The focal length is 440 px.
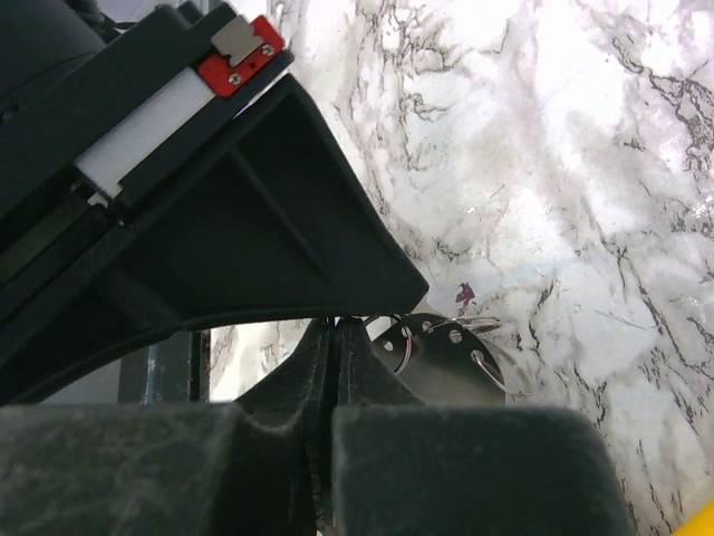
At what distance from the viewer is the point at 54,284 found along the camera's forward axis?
0.083 meters

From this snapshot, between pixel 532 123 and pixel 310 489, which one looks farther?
pixel 532 123

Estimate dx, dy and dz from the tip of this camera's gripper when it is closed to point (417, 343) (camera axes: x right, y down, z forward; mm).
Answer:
(25, 4, -6)

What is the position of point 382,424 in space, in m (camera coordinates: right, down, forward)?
(0.002, 0.011, 0.032)

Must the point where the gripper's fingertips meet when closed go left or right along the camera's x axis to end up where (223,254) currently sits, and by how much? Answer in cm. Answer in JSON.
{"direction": "left", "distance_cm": 2.9}

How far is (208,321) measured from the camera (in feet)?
0.346

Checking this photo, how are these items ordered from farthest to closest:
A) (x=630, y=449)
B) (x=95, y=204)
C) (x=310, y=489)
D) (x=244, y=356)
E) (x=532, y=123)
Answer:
(x=244, y=356) → (x=532, y=123) → (x=630, y=449) → (x=95, y=204) → (x=310, y=489)

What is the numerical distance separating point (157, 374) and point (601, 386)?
343mm

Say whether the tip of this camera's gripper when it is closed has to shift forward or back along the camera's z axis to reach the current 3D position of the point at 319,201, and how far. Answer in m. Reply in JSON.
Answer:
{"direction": "back", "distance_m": 0.026}

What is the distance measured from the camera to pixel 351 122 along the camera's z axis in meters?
0.272

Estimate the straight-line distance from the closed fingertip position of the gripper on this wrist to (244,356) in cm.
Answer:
16.6

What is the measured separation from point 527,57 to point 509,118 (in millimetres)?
30

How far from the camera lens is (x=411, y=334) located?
0.473ft

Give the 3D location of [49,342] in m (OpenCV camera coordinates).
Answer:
(-0.067, 0.015, 0.093)

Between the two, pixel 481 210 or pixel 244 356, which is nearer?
pixel 481 210

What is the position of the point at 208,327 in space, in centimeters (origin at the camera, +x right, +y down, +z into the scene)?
(-3.7, 1.4, 10.6)

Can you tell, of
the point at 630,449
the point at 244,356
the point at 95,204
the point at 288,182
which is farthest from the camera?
the point at 244,356

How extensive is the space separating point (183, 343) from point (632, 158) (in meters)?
0.330

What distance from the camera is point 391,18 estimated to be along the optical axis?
268mm

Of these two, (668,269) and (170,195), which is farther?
(668,269)

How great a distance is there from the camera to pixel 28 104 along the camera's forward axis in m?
0.070

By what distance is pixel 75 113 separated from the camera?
0.073 metres

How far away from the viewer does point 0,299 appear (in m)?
0.079

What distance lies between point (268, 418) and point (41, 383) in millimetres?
54

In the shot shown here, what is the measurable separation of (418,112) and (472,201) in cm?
6.7

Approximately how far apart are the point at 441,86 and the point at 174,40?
17.6 cm

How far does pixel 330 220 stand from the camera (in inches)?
4.97
